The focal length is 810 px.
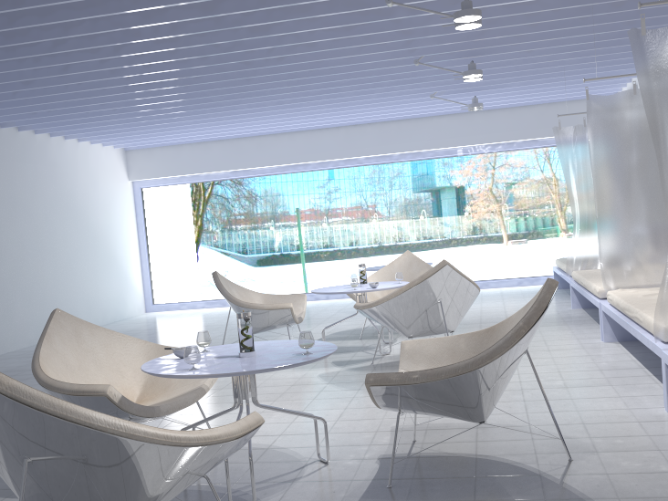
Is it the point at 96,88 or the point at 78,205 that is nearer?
the point at 96,88

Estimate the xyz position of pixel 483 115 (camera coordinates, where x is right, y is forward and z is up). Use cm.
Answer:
(204, 1114, 184)

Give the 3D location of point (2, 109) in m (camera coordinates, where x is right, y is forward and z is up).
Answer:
(-3.20, 7.85, 1.36)

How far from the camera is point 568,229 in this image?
12.7 metres

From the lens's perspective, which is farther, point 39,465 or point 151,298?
point 151,298

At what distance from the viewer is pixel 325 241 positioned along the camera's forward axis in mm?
13436

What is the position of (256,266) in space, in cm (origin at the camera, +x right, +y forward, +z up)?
(-130, 1367, -28)

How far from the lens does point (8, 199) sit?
29.6 ft

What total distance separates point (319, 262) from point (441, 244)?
2.02m

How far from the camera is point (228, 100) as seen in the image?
8530 millimetres

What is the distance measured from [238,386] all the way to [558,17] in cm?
422

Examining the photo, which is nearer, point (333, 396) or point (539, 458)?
point (539, 458)

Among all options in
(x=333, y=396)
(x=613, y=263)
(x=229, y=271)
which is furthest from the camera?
(x=229, y=271)

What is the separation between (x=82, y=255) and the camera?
10.5 m

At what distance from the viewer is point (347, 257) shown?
1338cm

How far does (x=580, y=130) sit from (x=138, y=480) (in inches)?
275

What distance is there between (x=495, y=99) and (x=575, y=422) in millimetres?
7108

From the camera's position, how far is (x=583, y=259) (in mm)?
8258

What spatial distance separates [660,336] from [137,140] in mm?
8708

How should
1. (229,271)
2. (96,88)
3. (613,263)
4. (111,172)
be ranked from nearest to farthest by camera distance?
(613,263), (96,88), (111,172), (229,271)

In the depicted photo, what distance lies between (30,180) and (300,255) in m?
5.10

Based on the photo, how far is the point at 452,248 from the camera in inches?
514

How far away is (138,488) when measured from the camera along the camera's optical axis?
226cm
